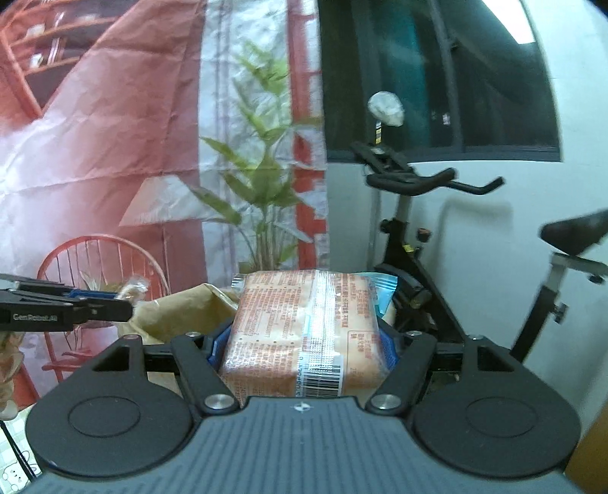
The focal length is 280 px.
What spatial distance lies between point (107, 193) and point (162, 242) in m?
0.20

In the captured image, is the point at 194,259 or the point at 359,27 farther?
the point at 359,27

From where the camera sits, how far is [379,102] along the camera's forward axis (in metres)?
1.27

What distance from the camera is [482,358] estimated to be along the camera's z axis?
74 millimetres

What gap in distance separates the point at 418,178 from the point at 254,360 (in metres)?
0.97

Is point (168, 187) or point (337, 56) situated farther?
point (337, 56)

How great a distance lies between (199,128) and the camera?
0.67m

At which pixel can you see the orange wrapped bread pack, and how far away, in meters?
(304, 331), 0.112 meters

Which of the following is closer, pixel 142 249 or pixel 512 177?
pixel 142 249

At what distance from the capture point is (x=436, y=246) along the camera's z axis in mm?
1142

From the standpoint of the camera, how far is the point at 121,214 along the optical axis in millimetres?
605

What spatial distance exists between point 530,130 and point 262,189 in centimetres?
104.6

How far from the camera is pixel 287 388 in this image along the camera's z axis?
0.10m

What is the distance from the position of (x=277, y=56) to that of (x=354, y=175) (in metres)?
0.75

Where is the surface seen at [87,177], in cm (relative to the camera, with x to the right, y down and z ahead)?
(-53.7, -18.4, 53.9)

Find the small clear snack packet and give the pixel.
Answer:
(132, 286)

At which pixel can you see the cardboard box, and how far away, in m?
(182, 312), 0.397 m

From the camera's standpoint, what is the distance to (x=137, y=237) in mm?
638

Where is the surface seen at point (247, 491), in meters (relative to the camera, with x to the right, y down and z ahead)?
(-0.009, 0.038, 0.032)

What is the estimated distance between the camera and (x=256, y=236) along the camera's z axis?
0.80 metres
